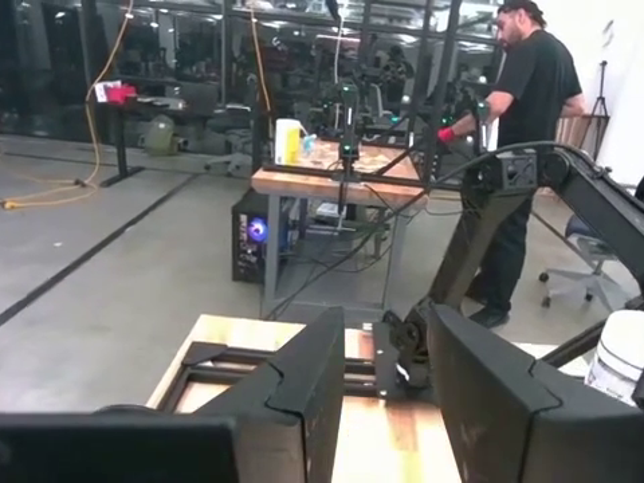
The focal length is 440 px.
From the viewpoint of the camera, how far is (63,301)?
8.147 ft

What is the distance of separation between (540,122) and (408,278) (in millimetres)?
1274

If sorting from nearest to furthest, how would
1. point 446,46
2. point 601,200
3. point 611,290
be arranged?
point 601,200 < point 446,46 < point 611,290

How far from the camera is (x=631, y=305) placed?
60.5 centimetres

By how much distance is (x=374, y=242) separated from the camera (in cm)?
312.4

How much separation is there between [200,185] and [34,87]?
2.07 m

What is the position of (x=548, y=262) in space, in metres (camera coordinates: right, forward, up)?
(1.798, 3.327, -0.165)

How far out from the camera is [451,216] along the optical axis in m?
4.04

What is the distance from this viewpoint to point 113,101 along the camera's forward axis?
3.99m

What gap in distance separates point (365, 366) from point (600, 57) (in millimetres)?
4796

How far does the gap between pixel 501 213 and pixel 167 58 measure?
183.50 inches

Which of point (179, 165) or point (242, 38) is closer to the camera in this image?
point (242, 38)

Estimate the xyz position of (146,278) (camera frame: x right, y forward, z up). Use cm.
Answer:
(-107.3, 275.0, -22.8)

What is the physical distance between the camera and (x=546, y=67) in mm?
1897

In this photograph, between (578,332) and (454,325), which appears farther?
(578,332)

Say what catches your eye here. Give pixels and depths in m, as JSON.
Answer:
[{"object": "person", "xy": [523, 122], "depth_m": 1.990}]

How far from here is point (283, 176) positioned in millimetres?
1928

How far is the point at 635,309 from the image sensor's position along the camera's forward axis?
0.59 meters
